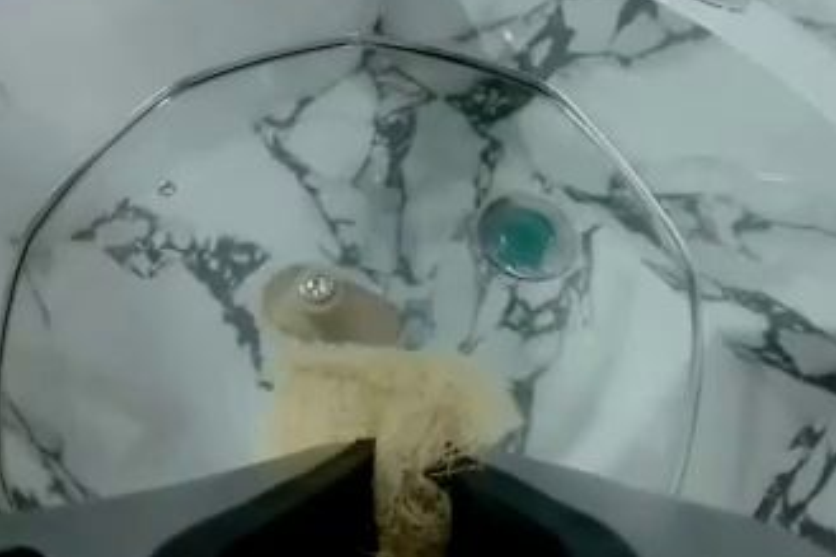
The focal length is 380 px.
Q1. Can you tell how far the teal drain at pixel x=524, y=232 is from the camera?
Options: 8.5 inches | 4.0 inches
A1. 8.5 inches

Q2. open gripper how much for the teal drain at pixel x=524, y=232?
Options: 2.2 inches | 4.2 inches
A2. 2.2 inches

